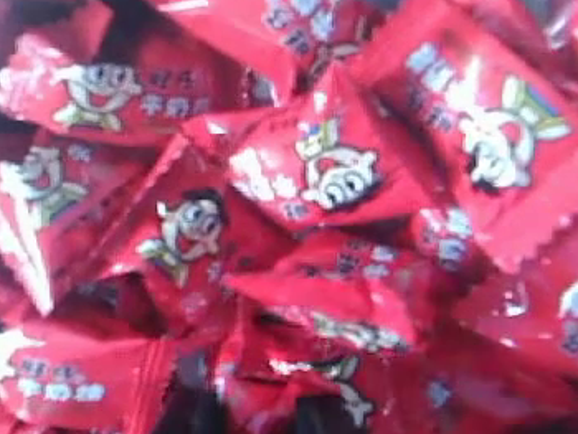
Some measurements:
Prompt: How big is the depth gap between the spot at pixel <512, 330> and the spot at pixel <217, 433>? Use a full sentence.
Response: From the camera, the spot at pixel <512, 330> is more distant than the spot at pixel <217, 433> by 22 mm.

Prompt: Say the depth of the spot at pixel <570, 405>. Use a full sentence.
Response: Along the camera's viewing axis, the spot at pixel <570, 405> is 130 mm out.

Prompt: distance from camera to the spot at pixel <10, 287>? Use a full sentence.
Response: The image puts the spot at pixel <10, 287> at a depth of 132 mm.

